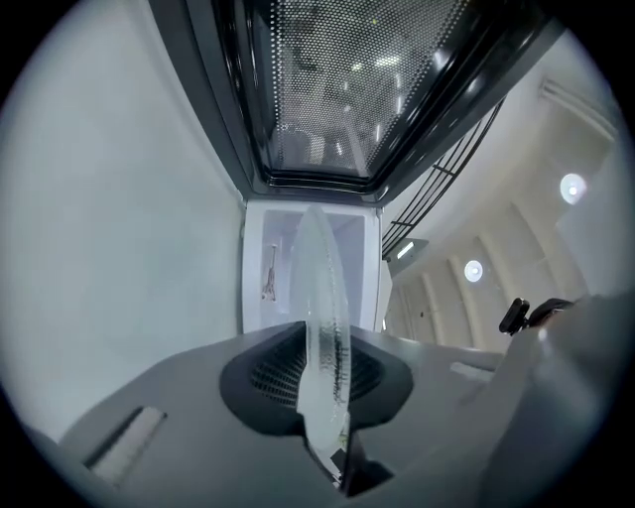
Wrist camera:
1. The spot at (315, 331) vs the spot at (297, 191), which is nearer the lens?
The spot at (315, 331)
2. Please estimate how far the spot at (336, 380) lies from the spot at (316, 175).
Roughly 0.225 m
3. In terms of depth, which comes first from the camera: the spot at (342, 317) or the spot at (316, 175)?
The spot at (342, 317)
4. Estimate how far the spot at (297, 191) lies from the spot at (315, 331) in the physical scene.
Roughly 0.182 m
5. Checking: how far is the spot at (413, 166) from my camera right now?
Roughly 0.131 m
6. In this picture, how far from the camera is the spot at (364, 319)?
Roughly 0.248 m
